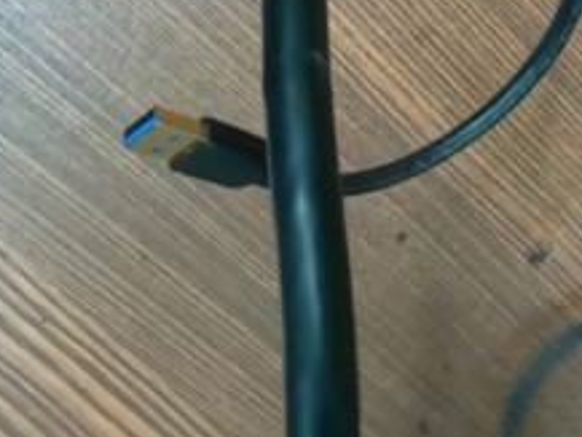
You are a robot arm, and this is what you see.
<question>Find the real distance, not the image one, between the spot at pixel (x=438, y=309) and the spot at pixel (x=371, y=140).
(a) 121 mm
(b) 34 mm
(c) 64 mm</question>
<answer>c</answer>
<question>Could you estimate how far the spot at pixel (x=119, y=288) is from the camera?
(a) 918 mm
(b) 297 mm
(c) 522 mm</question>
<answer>b</answer>
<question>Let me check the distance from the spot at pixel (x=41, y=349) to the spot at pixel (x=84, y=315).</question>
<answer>19 mm</answer>
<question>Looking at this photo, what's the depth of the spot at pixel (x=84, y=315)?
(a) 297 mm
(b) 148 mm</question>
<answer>a</answer>
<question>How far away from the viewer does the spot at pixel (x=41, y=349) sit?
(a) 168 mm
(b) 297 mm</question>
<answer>b</answer>
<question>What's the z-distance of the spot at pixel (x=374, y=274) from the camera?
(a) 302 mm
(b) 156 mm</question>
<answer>a</answer>
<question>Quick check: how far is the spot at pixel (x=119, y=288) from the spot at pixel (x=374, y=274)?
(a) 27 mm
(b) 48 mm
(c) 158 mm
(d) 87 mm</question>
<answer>d</answer>
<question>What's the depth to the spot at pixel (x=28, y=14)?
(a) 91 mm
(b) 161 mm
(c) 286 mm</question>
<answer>c</answer>
